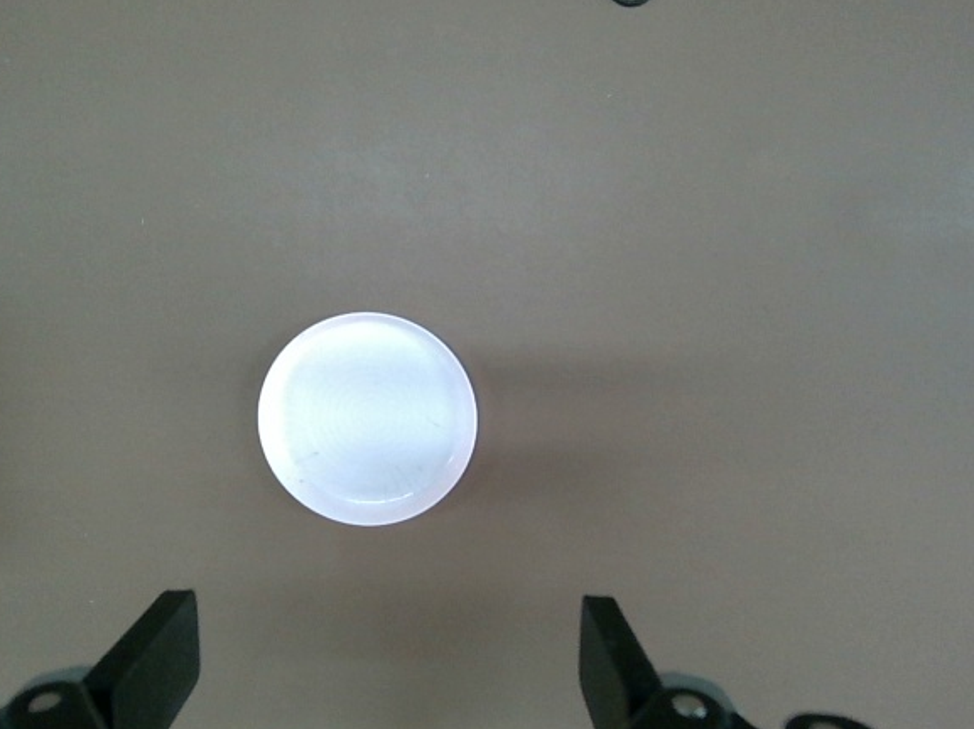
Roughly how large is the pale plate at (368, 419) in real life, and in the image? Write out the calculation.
Real size ≈ 18.6 cm
Opposite edges: (257, 419), (476, 419)
Apparent size = 476 − 257 = 219 px
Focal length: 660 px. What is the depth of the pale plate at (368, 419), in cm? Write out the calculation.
Distance = focal length × real size / apparent size = 660 × 18.6 / 219 = 56.1 cm
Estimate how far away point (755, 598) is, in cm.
59.9
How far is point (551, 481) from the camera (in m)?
0.582
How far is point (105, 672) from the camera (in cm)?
11.5
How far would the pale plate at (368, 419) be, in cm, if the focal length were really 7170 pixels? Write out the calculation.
Distance = focal length × real size / apparent size = 7170 × 18.6 / 219 = 609.0 cm
